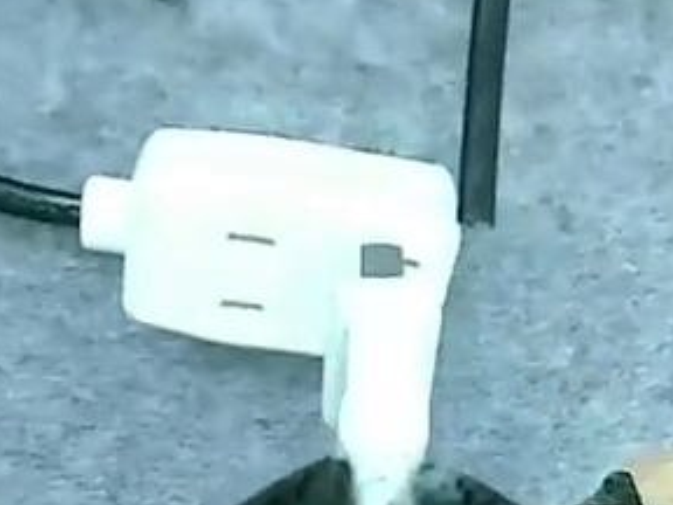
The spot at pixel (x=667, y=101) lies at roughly 6.4 inches from the camera.
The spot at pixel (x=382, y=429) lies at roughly 5.1 inches from the camera.
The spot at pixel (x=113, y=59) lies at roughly 6.4 inches from the camera.
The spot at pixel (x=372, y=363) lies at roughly 5.2 inches from the camera.
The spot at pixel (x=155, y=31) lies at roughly 6.3 inches from the camera.
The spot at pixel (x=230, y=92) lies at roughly 6.5 inches from the camera.
